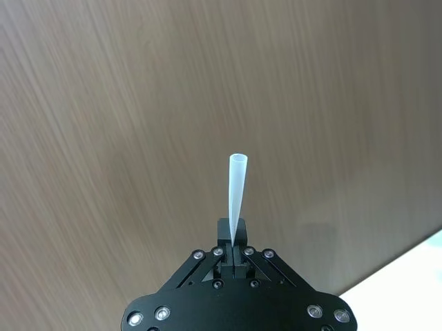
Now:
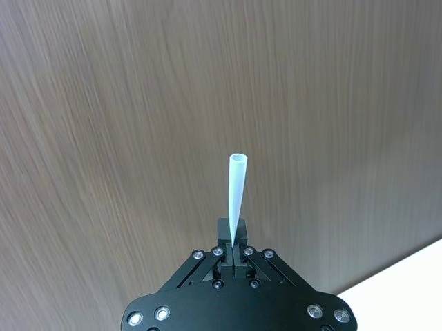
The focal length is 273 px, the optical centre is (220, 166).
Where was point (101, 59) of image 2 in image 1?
[122, 155]
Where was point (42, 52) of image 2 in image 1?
[86, 158]
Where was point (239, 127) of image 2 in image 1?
[221, 181]
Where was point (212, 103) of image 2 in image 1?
[199, 168]
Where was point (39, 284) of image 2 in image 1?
[92, 310]
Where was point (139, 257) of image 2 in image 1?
[160, 283]
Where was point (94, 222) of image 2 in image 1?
[126, 262]
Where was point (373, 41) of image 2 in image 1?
[314, 102]
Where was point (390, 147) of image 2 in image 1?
[346, 174]
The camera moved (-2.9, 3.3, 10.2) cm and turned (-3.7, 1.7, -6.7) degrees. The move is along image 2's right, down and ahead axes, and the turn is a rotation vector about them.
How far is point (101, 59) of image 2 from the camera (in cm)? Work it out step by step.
Same point in image 1: (122, 155)
Lens distortion: small
Corrected for the turn = (122, 155) rotated by (3.7, -1.7, 6.7) degrees = (115, 125)
Disparity in y = 125 - 59 = 66 px
Pixels from centre = 125 - 166 = -41 px
Depth = (focal length · move down - pixels from centre · move ahead) / disparity = (273 · 3.3 - (-41) · 10.2) / 66 = (900.9 - (-418.2)) / 66 = 1319.1 / 66 = 20.0 cm
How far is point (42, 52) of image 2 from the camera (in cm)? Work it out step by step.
Same point in image 1: (86, 158)
Lens distortion: small
Corrected for the turn = (86, 158) rotated by (3.7, -1.7, 6.7) degrees = (78, 124)
Disparity in y = 124 - 52 = 72 px
Pixels from centre = 124 - 166 = -42 px
Depth = (focal length · move down - pixels from centre · move ahead) / disparity = (273 · 3.3 - (-42) · 10.2) / 72 = (900.9 - (-428.4)) / 72 = 1329.3 / 72 = 18.5 cm
